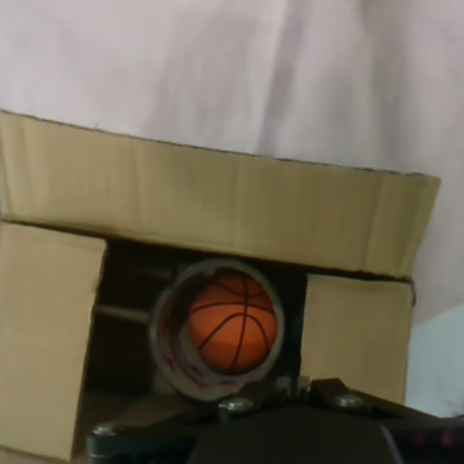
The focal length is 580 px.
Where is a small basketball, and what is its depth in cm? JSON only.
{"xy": [232, 321], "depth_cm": 35.9}
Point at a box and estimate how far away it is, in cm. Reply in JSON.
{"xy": [101, 191], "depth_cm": 26.6}
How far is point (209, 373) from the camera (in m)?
0.38
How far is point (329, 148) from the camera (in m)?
0.42
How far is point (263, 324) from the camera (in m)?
0.36
